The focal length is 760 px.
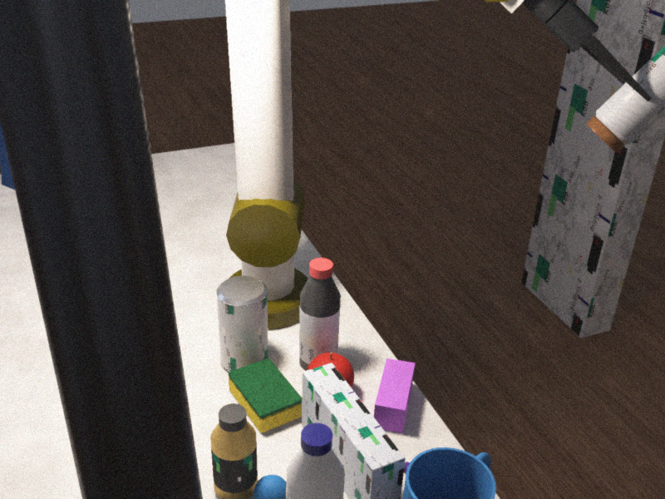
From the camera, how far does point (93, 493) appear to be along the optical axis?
437 millimetres

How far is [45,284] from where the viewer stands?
0.393 metres

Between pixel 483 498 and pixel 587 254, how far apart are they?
150.6cm

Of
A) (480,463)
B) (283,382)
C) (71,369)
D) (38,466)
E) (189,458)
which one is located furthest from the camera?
(283,382)

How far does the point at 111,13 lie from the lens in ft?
1.173

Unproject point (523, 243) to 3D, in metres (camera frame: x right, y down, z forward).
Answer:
(0.684, -0.022, 2.738)

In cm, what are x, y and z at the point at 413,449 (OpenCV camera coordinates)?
(9.9, 24.3, 93.0)

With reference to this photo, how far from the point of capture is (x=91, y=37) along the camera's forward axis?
0.351 metres

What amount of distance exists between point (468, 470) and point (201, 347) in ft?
1.424

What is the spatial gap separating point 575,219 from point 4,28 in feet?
6.701

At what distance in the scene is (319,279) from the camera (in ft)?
3.189

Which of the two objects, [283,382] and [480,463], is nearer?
[480,463]

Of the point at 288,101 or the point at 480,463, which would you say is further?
the point at 288,101

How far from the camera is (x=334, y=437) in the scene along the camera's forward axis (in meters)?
0.861

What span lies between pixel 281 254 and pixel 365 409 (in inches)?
11.28

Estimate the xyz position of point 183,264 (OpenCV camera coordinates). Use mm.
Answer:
(-246, 25, 1259)

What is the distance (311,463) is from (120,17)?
1.556 feet

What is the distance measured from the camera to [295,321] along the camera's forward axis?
112.8 cm

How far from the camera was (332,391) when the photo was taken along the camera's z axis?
2.893 feet

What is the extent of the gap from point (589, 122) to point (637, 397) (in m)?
1.308

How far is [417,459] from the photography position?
2.637ft

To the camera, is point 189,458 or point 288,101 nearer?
point 189,458

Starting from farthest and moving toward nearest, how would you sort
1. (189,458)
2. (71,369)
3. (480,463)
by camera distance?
(480,463)
(189,458)
(71,369)
